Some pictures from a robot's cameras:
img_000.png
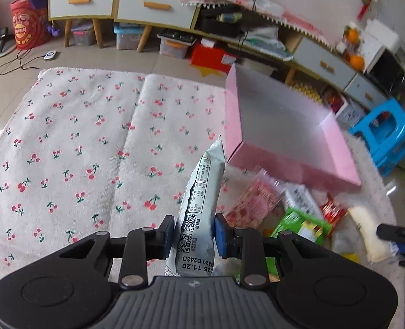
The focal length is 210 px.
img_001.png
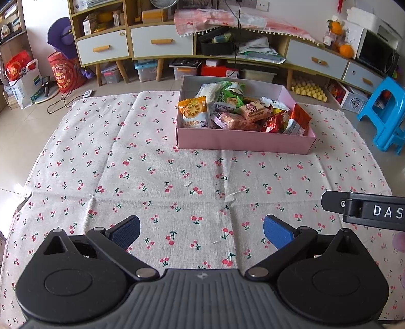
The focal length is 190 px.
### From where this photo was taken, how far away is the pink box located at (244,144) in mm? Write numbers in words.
three hundred fifteen millimetres

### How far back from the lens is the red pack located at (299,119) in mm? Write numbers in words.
three hundred ten millimetres

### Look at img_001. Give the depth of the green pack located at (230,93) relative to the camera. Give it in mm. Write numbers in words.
three hundred sixty-five millimetres

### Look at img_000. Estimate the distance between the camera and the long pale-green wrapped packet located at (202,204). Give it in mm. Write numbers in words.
one hundred thirty-six millimetres

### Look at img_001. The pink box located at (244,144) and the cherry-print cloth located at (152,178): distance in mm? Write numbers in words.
one hundred fifty-nine millimetres

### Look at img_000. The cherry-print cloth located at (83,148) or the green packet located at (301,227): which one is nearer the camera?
the green packet

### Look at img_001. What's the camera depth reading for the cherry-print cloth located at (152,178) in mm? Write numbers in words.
two hundred eighty-two millimetres

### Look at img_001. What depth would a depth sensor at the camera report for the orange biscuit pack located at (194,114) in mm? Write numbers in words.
three hundred four millimetres

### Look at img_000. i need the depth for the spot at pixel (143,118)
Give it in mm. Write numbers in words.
two hundred sixty-five millimetres

